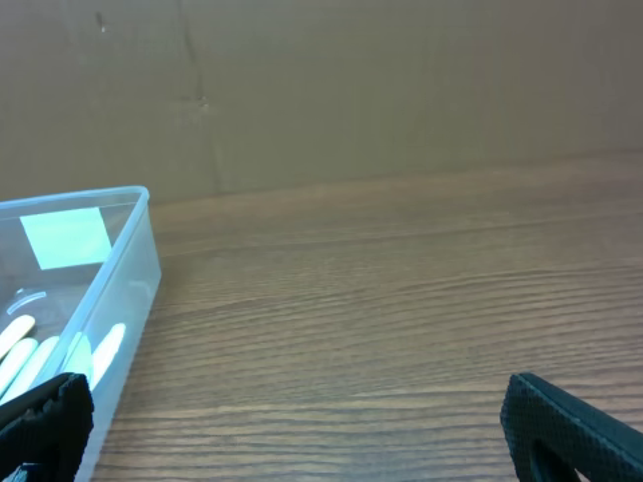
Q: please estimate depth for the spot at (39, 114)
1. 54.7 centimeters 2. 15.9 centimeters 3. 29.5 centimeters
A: 1
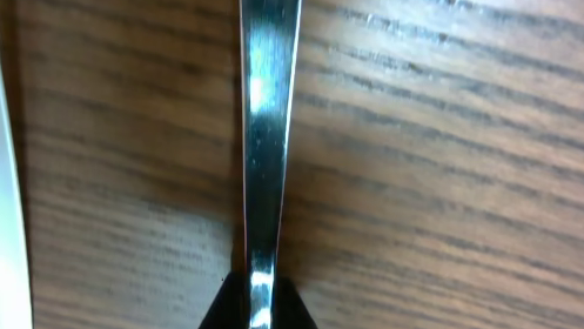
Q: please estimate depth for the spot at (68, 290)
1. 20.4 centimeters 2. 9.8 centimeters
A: 2
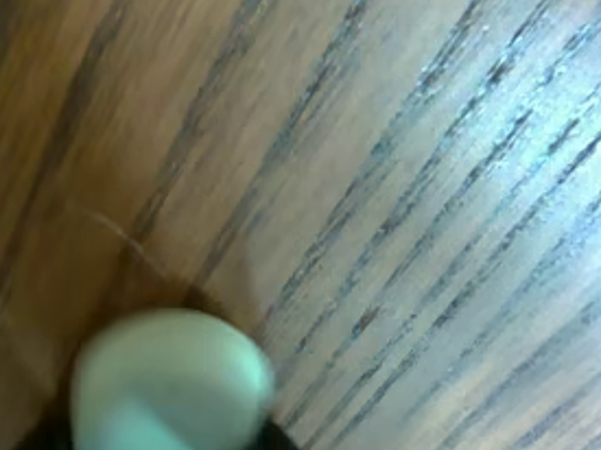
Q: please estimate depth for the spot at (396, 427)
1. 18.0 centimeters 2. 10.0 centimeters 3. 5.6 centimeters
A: 2
